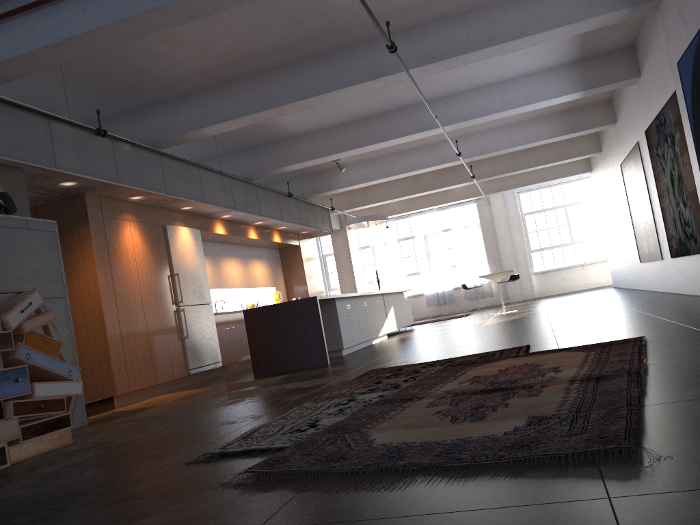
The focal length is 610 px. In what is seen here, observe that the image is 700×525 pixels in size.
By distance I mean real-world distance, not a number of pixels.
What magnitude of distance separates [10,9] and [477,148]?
933 centimetres

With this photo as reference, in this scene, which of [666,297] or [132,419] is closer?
[132,419]

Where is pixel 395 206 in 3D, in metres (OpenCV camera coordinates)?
(0.63, -2.23, 19.36)

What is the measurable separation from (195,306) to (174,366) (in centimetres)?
108

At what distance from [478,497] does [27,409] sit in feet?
13.5

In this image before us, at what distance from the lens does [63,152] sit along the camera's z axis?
21.8 ft

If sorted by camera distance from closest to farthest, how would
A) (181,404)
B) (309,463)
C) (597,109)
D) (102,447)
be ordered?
1. (309,463)
2. (102,447)
3. (181,404)
4. (597,109)

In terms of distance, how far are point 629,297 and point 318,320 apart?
6.28 metres

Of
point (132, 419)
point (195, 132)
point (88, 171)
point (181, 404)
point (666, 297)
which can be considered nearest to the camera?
point (132, 419)

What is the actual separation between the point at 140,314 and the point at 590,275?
16280 mm

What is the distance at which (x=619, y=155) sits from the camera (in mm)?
12708

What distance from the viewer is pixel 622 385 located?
10.0ft

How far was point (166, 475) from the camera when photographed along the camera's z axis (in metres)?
3.07

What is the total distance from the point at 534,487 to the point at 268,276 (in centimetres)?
1209

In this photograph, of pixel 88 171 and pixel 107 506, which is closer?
pixel 107 506

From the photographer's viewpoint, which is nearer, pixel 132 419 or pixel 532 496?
pixel 532 496

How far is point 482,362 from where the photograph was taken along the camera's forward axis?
517cm

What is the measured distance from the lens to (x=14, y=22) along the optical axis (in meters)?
5.47

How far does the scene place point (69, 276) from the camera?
761 centimetres

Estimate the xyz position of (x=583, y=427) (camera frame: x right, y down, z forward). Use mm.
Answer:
(833, 609, 2427)

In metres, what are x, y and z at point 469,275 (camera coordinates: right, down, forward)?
(3.29, 0.00, 21.33)

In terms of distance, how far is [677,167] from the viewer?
27.5ft

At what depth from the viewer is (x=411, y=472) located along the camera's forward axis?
7.58 feet
